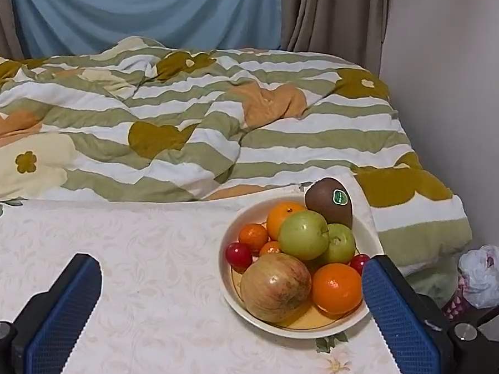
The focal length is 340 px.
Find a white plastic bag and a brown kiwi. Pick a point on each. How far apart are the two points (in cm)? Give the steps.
White plastic bag: pixel (482, 267), depth: about 63.0 cm
Brown kiwi: pixel (328, 197), depth: about 39.3 cm
Offset across the image: about 53.6 cm
Depth offset = 63.0 - 39.3 = 23.7 cm
Distance = sqrt(offset across the image^2 + depth offset^2) = sqrt(53.6^2 + 23.7^2) = 58.6 cm
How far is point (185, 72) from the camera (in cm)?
117.8
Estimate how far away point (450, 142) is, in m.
0.874
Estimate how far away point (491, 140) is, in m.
0.679
